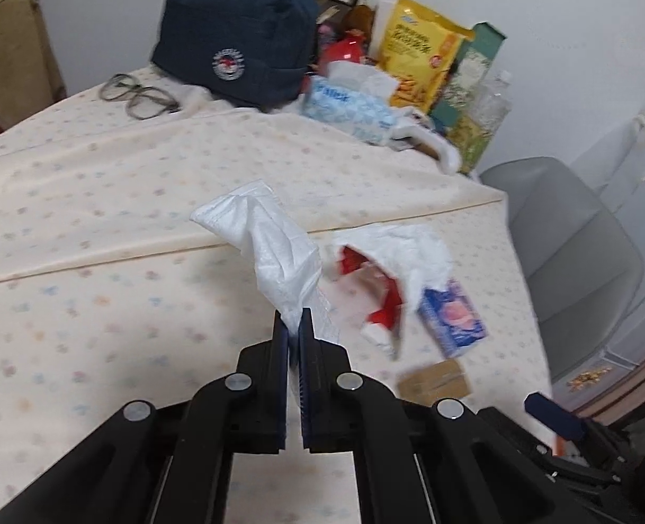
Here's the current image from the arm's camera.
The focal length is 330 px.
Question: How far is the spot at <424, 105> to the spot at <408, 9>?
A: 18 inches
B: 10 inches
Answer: B

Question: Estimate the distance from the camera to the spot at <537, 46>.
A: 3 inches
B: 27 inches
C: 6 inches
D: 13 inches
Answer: B

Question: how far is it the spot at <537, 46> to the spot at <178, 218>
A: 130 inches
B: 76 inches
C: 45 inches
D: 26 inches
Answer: C

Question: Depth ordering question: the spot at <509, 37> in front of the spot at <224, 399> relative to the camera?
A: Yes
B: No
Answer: B

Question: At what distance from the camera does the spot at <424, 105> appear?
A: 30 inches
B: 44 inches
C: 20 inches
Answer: A

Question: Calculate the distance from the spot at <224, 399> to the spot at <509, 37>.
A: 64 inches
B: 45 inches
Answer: B

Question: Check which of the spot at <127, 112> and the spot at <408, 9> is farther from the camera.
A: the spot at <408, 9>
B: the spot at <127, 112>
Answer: A

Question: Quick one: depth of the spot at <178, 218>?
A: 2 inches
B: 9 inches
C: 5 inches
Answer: B

